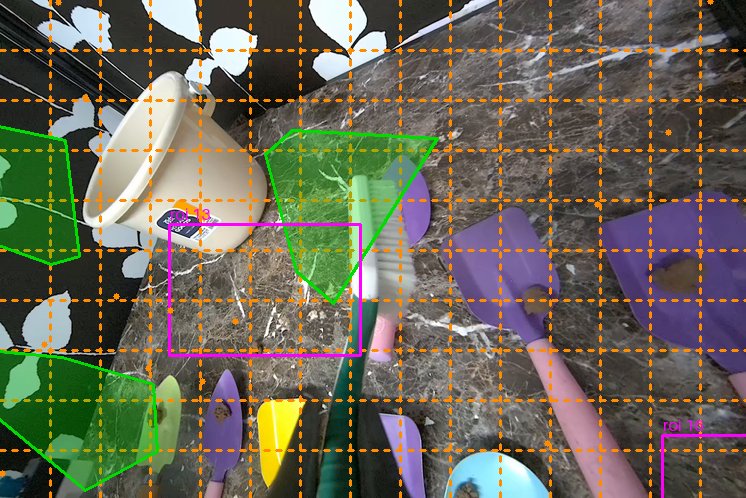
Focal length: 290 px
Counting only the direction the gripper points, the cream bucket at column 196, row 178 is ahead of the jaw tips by 29 centimeters.
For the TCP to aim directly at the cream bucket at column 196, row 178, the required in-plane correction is 18 centimeters left and 0 centimeters up.
